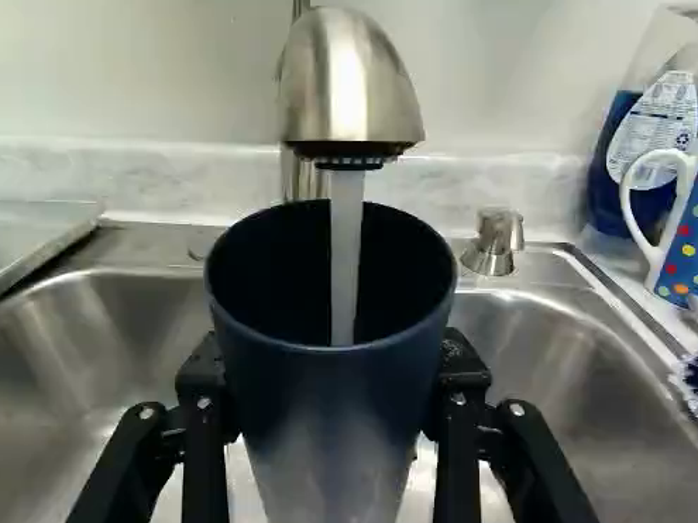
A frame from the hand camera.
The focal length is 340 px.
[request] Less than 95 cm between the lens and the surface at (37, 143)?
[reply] yes
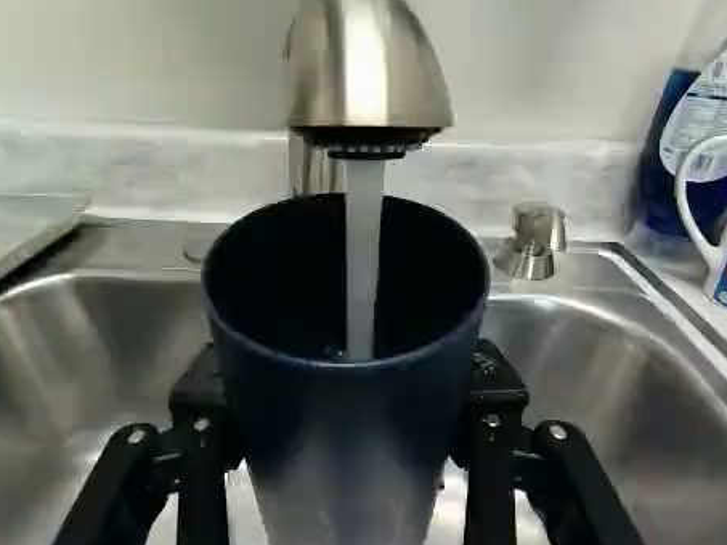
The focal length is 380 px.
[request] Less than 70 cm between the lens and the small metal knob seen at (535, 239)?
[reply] yes
